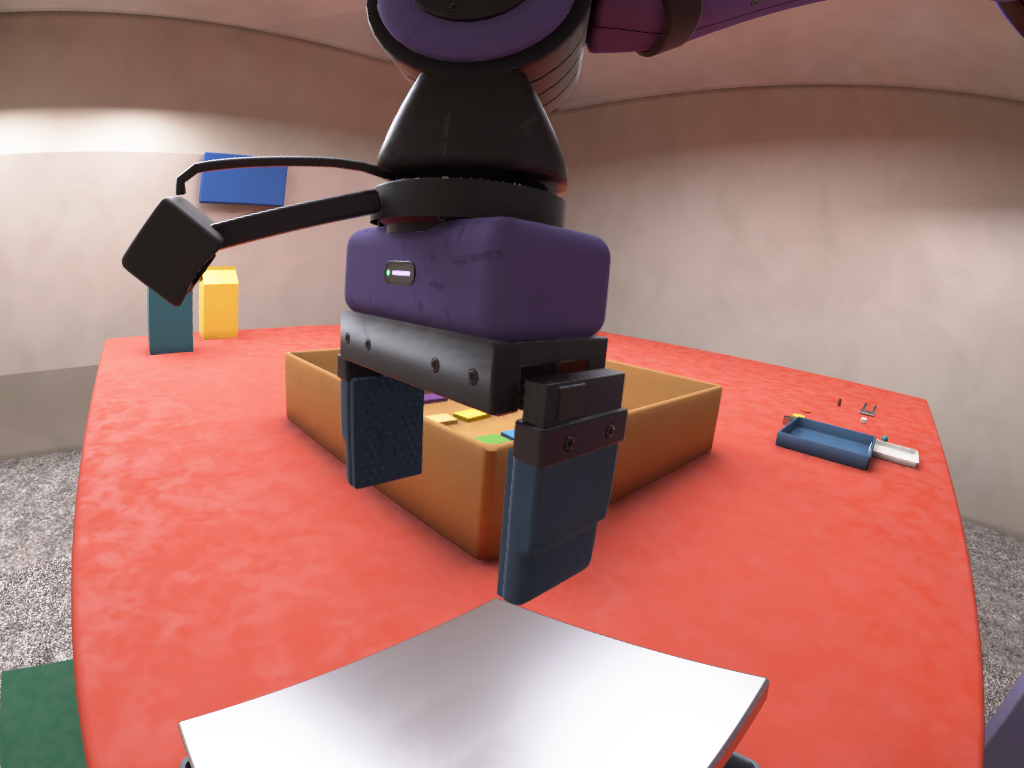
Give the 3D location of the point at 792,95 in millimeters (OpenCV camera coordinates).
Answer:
(1807, -1859, 2416)

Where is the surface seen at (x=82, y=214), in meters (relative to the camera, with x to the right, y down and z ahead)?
(-1.941, -0.766, 1.519)

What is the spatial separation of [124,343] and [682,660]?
1923 mm

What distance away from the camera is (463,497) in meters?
0.452

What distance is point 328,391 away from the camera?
0.653 meters

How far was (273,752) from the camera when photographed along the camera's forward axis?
153 mm

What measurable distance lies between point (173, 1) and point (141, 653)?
120.24 inches

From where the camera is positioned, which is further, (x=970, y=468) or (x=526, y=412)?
(x=970, y=468)

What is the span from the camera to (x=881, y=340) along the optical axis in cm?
228.7

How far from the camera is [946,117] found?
1737 mm

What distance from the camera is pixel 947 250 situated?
191.6cm

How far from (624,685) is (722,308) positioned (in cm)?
319.2

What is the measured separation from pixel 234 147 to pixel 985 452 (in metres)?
4.682

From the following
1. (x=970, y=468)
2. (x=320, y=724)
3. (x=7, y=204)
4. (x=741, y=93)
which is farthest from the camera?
(x=741, y=93)

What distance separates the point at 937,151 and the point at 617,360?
241.2cm

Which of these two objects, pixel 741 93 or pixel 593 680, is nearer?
pixel 593 680

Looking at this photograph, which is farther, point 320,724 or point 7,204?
point 7,204

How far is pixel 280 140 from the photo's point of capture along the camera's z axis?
250.5cm

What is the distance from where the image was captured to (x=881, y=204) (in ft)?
7.106

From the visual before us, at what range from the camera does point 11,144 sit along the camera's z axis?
4.446 ft

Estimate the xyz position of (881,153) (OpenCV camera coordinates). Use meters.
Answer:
(2.188, -1.365, 2.097)

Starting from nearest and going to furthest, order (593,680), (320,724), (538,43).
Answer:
(538,43) < (320,724) < (593,680)

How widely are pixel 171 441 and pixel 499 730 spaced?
27.64 inches
